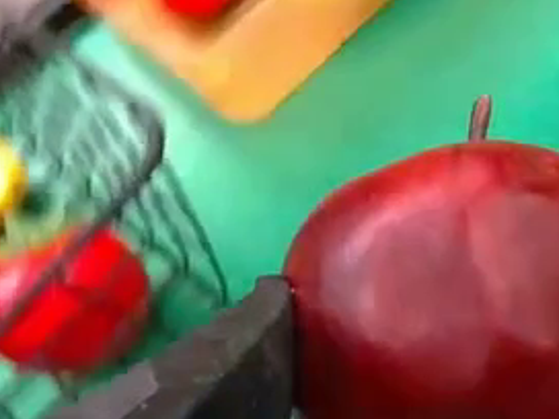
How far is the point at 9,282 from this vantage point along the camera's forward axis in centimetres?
28.9

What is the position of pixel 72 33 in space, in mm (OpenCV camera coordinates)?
(-132, -116, 467)

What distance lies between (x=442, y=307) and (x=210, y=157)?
0.970 feet

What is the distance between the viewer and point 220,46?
1.044 ft

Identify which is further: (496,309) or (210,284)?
(210,284)

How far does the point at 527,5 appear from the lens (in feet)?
1.15

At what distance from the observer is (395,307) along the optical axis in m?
0.09

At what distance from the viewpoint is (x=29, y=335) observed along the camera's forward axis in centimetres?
28.7

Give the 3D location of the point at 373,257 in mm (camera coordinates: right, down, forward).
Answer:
(14, 7, 95)

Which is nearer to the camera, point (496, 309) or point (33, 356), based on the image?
point (496, 309)

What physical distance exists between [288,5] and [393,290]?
0.26m

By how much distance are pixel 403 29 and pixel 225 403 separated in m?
0.33

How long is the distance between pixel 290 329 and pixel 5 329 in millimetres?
141

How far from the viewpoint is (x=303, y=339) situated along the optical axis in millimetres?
102

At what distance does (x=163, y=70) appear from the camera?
42.0 cm

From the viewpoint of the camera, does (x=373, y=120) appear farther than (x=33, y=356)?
Yes

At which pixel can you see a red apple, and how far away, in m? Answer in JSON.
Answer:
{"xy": [473, 337], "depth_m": 0.085}

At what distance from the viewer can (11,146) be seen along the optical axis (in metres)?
0.43
